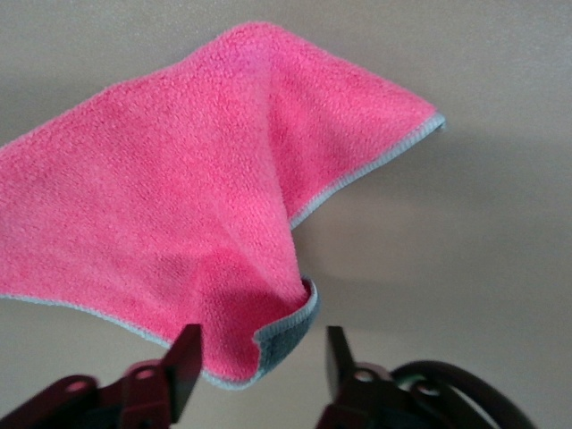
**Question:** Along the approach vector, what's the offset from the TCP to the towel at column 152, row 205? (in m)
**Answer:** 0.026 m

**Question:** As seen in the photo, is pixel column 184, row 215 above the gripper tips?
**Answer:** yes

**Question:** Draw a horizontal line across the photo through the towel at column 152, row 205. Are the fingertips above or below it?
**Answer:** below

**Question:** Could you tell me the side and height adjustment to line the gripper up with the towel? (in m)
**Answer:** left: 0.060 m; up: 0.063 m

